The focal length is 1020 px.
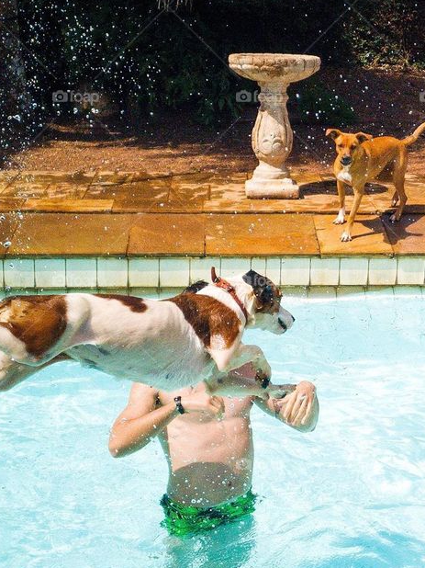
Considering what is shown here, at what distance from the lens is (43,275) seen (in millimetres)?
6658

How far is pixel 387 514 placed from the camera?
4.98m

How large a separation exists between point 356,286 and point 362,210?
1064mm

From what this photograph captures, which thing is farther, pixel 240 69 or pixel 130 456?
pixel 240 69

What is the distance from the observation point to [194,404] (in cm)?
353

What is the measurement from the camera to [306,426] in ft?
10.6

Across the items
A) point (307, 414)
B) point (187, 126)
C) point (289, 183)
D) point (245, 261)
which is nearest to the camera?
point (307, 414)

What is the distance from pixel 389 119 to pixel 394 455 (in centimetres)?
623

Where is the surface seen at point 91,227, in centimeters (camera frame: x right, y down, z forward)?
(-85, -40, 716)

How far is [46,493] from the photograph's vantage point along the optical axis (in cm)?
511

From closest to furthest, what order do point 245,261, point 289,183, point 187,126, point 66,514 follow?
point 66,514 < point 245,261 < point 289,183 < point 187,126

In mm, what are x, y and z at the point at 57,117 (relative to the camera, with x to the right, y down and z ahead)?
(-1663, -1789, 10866)

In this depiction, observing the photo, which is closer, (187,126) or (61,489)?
(61,489)

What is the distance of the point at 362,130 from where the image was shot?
10372mm

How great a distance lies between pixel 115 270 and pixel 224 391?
12.3 ft

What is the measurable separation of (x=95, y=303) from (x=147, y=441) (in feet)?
3.98

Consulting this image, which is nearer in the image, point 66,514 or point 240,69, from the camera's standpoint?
point 66,514

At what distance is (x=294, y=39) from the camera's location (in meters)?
11.4

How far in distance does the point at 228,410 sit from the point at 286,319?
3.16 feet

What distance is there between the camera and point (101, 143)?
9918 millimetres

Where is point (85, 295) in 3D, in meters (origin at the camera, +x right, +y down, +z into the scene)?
(-0.32, 0.03, 2.55)

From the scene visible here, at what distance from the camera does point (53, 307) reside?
2450mm

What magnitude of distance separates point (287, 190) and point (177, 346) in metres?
5.39
